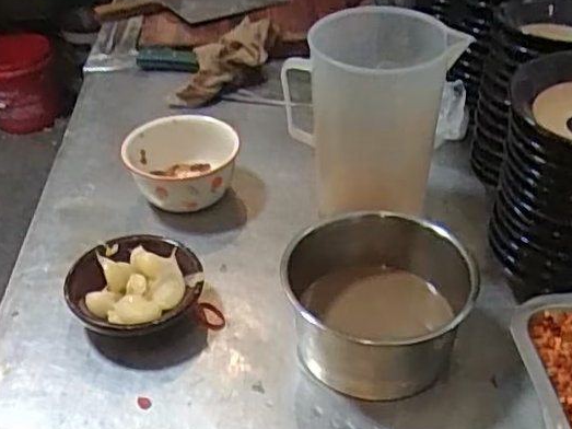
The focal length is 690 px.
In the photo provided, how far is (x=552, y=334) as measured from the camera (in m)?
0.486

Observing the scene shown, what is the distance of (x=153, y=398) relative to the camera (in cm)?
57.1

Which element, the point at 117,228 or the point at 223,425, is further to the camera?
the point at 117,228

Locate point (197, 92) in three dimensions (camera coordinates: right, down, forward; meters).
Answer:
(-0.122, -0.168, 0.947)

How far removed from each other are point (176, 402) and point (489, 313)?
294 mm

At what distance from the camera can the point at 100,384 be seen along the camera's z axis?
1.903 ft

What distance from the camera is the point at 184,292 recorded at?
2.066 ft

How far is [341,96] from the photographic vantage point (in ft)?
2.131

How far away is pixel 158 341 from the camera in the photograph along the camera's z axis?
0.620 m

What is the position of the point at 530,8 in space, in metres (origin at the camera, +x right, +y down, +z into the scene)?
(0.247, -0.208, 0.695)

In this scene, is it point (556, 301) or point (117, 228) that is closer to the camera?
point (556, 301)

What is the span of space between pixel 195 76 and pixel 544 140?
1.789 feet

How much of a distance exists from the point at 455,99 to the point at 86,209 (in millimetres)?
447

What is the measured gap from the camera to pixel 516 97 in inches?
24.08

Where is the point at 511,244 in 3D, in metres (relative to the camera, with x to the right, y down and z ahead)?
(0.202, 0.027, 0.618)

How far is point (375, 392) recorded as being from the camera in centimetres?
55.9

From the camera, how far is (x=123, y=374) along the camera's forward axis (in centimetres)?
58.9

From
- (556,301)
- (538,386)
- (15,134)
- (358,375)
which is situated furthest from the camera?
(15,134)

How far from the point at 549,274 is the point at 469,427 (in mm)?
159

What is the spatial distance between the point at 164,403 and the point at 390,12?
0.424 meters

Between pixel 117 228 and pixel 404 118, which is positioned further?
pixel 117 228

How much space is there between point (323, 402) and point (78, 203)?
0.381 meters

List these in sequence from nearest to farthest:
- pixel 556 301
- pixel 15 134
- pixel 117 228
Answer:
pixel 556 301, pixel 117 228, pixel 15 134
